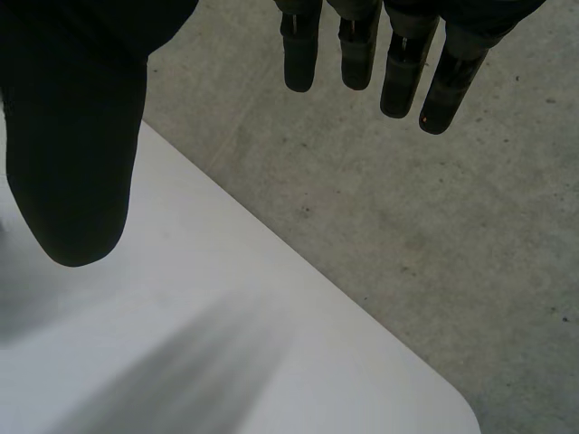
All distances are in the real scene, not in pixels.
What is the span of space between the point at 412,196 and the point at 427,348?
274 mm

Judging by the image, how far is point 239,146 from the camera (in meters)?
0.69

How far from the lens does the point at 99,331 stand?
28.7 cm

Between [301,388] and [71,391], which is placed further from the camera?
[301,388]

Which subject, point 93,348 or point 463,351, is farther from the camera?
point 463,351

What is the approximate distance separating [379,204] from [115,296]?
445mm

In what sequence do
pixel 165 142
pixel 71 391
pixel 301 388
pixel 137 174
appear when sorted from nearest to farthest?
pixel 71 391 → pixel 301 388 → pixel 137 174 → pixel 165 142

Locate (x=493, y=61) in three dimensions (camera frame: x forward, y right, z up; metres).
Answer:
(0.536, 0.315, 0.231)

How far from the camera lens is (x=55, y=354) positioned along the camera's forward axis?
252 millimetres

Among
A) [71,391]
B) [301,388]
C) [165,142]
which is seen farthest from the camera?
[165,142]

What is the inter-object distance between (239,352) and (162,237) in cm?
17.6

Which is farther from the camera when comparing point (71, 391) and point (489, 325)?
point (489, 325)

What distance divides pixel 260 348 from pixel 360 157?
0.37 m

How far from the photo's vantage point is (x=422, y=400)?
1.679ft

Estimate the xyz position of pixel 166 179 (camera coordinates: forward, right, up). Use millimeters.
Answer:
(591, -198, 57)

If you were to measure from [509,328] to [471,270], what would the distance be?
0.371ft

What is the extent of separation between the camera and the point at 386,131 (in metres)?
0.60

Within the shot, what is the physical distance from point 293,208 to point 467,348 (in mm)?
390

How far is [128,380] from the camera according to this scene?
10.56 inches

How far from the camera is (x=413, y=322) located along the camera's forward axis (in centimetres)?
63.3

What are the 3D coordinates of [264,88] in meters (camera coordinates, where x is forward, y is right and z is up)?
(0.657, -0.040, 0.232)

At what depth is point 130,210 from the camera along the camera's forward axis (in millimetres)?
456

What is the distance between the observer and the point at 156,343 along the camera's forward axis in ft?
1.02
